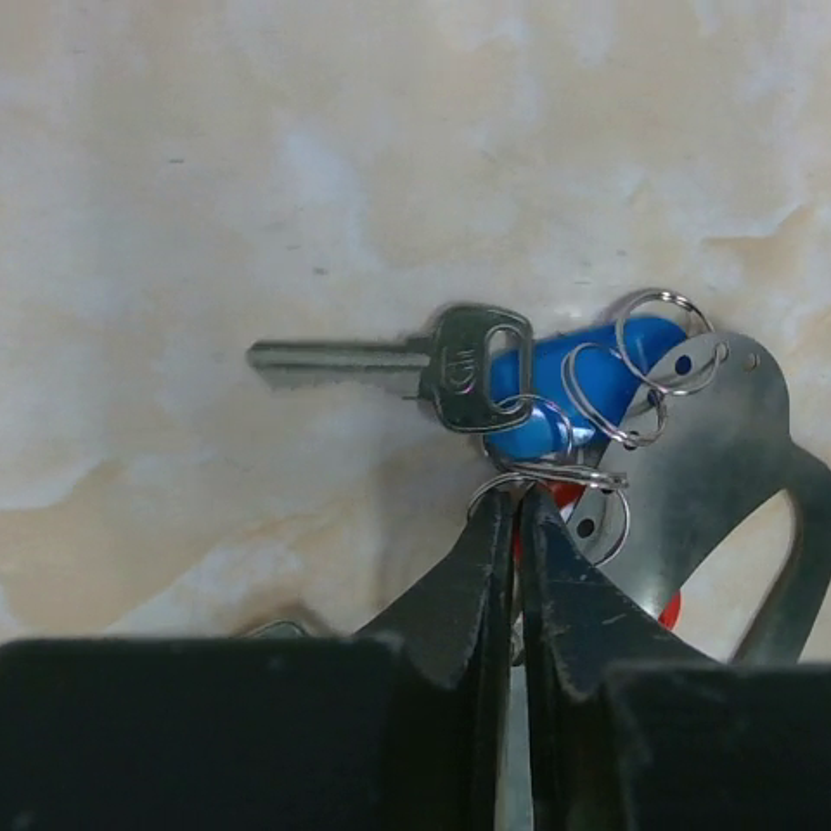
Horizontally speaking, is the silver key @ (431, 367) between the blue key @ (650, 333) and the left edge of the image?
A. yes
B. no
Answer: A
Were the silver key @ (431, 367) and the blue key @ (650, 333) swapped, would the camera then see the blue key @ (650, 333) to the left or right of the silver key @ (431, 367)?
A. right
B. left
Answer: B
